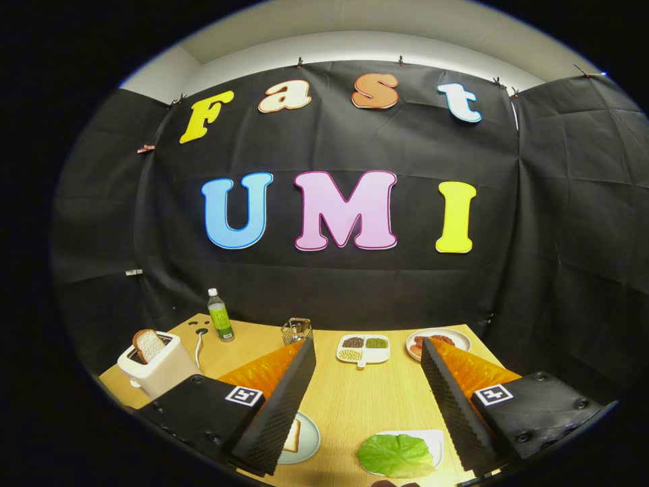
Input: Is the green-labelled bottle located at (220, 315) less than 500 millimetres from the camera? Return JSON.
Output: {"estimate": false}
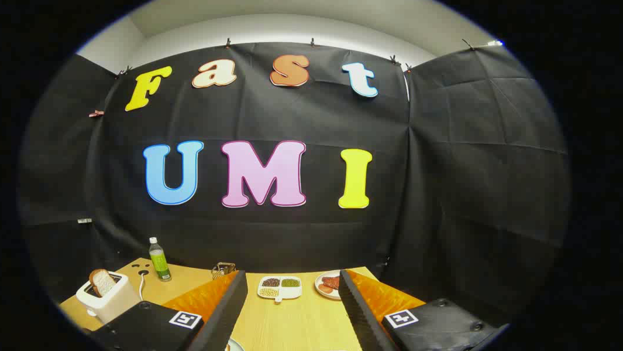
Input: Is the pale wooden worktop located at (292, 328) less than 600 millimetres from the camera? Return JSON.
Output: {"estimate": true}
